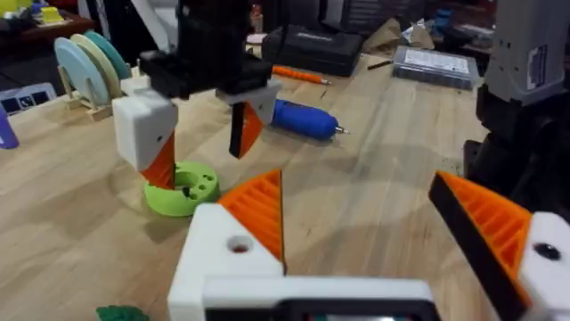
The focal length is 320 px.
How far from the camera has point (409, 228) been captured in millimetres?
393

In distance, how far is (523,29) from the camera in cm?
32.4

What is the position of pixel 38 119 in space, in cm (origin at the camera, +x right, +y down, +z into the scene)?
(-40.2, -7.4, 53.5)

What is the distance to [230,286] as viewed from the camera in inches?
4.10

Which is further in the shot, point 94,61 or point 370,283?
point 94,61

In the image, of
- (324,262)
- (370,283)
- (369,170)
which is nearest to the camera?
(370,283)

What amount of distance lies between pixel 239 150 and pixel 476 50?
1412 mm

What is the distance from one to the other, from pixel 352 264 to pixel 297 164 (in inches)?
7.13

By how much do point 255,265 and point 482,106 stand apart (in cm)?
40.6

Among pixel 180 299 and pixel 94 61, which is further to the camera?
pixel 94 61

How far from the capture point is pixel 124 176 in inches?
17.01

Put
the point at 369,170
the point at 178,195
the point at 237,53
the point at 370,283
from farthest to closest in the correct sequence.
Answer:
the point at 369,170 > the point at 178,195 > the point at 237,53 > the point at 370,283

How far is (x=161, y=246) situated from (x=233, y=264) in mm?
257

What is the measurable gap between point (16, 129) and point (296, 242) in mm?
475

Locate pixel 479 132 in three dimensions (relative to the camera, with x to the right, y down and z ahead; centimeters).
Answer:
(36.9, -5.9, 60.6)

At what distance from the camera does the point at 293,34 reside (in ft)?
2.77

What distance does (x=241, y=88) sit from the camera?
0.956 feet

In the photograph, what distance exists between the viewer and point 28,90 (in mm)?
1303

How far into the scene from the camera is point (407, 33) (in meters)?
1.41

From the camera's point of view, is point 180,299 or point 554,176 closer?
point 180,299

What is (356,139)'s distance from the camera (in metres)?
0.55

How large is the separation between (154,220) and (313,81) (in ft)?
1.60

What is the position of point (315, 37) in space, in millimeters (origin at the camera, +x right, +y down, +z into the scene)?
(85, -322, 829)
